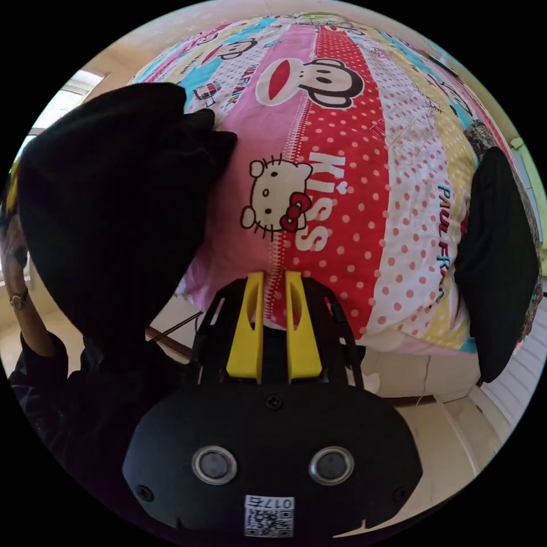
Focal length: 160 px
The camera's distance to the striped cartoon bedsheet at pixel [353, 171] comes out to 0.13 meters.
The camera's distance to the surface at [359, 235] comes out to 0.13 meters.
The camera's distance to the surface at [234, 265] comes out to 0.16 meters.
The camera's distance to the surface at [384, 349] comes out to 0.16 meters.
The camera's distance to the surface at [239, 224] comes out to 0.15 meters.
